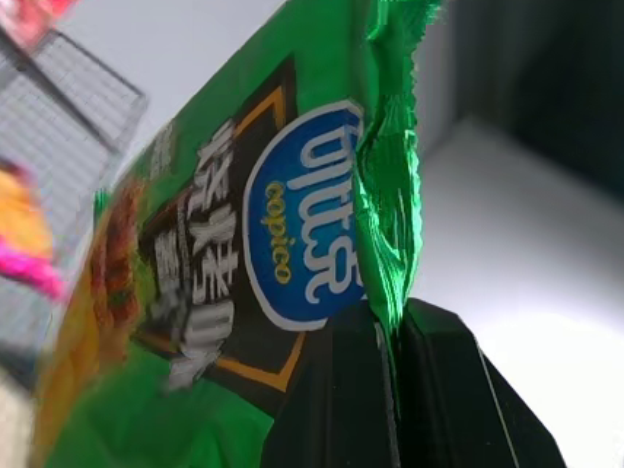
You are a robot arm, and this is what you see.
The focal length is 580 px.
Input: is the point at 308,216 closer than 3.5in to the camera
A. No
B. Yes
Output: A
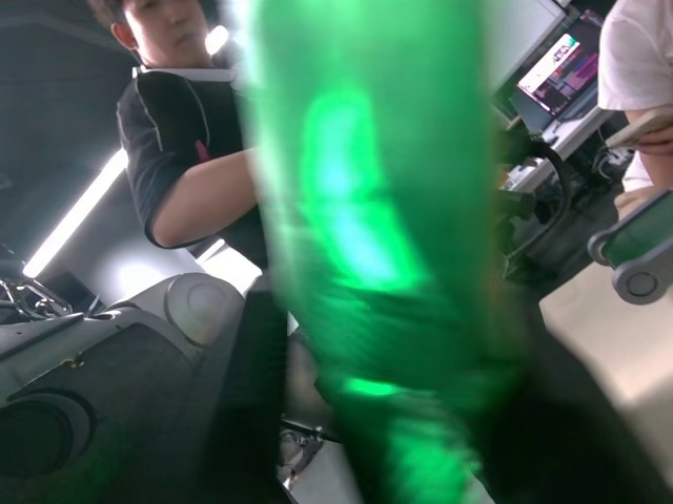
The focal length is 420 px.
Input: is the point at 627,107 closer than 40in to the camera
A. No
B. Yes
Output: B
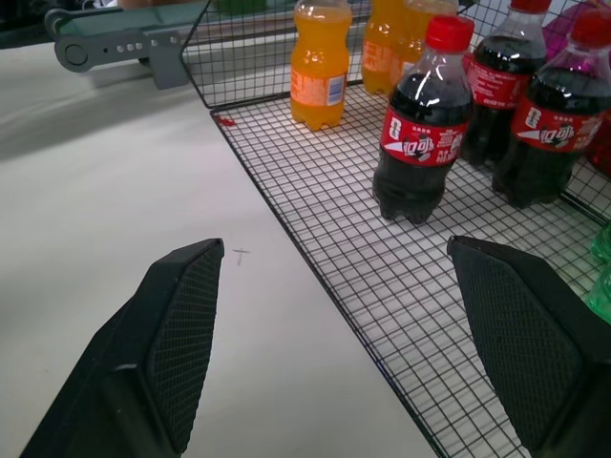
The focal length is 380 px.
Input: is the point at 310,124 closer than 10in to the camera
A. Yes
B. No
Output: B
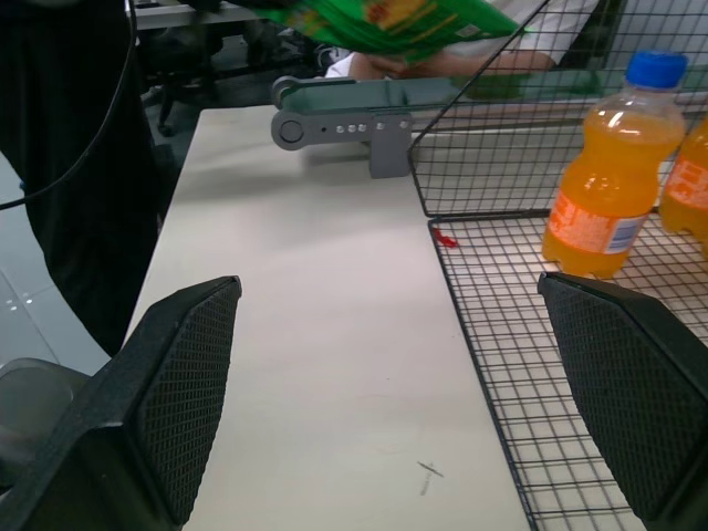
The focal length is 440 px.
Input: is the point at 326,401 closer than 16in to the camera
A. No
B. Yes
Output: B
